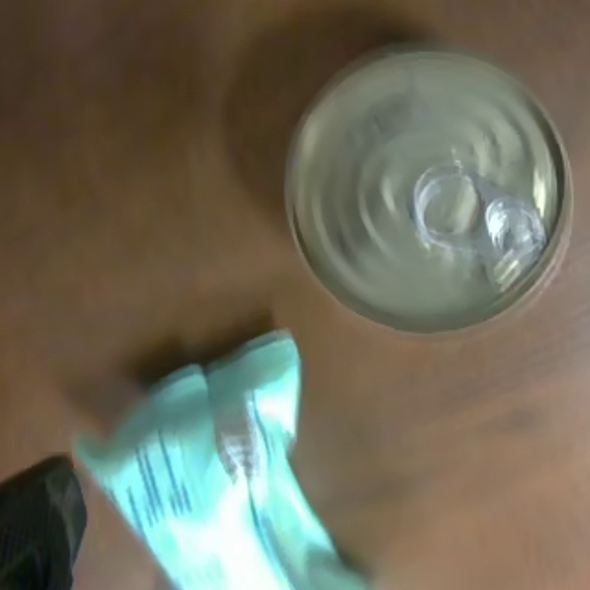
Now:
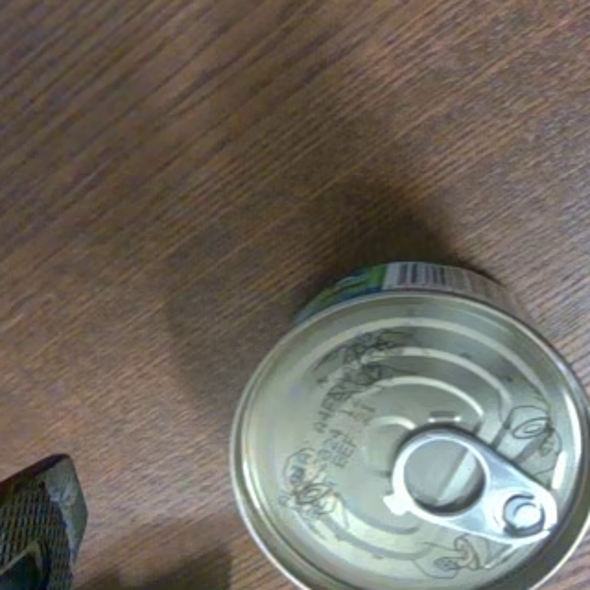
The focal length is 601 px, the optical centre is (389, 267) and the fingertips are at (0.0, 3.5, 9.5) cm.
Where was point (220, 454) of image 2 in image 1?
[270, 227]
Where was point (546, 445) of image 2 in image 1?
[525, 168]
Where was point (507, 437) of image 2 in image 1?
[499, 171]
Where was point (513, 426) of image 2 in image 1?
[502, 158]
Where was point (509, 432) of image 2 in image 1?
[499, 166]
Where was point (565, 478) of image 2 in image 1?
[542, 197]
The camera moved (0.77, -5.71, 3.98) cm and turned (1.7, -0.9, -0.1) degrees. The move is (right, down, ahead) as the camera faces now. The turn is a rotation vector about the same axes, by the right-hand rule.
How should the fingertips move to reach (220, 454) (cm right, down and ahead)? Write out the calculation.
Match in image 1: (270, 227)
Lens distortion: small
Without the rotation = (270, 227) rotated by (-1.7, 0.9, 0.1) degrees = (280, 245)
Disparity in y = 245 - 454 = -209 px
Pixels from centre = 245 - 267 = -22 px
Depth = (focal length * move down - pixels from centre * move ahead) / disparity = (601 * (-5.71) - (-22) * 3.98) / (-209) = (-3431.71 - (-87.56)) / (-209) = -3344.15 / (-209) = 16.0 cm
Right of the camera = (x - centre x) * depth / focal length = (220 - 389) * 16.0 / 601 = -4.5 cm
Down from the camera = (y - centre y) * depth / focal length = (454 - 267) * 16.0 / 601 = 5.0 cm
From the fingertips = (right, down, depth) - fingertips = (-4.5, 5.0, 16.0) - (0.0, 3.5, 9.5) = (-4.5, 1.5, 6.5) cm
Would the fingertips close on that exact spot? no
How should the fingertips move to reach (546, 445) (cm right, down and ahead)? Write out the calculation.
Match in image 1: (525, 168)
Lens distortion: small
Without the rotation = (525, 168) rotated by (-1.7, 0.9, 0.1) degrees = (534, 186)
Disparity in y = 186 - 445 = -259 px
Pixels from centre = 186 - 267 = -81 px
Depth = (focal length * move down - pixels from centre * move ahead) / disparity = (601 * (-5.71) - (-81) * 3.98) / (-259) = (-3431.71 - (-322.38)) / (-259) = -3109.33 / (-259) = 12.0 cm
Right of the camera = (x - centre x) * depth / focal length = (546 - 389) * 12.0 / 601 = 3.1 cm
Down from the camera = (y - centre y) * depth / focal length = (445 - 267) * 12.0 / 601 = 3.6 cm
From the fingertips = (right, down, depth) - fingertips = (3.1, 3.6, 12.0) - (0.0, 3.5, 9.5) = (3.1, 0.1, 2.5) cm
Would the fingertips close on that exact spot? no
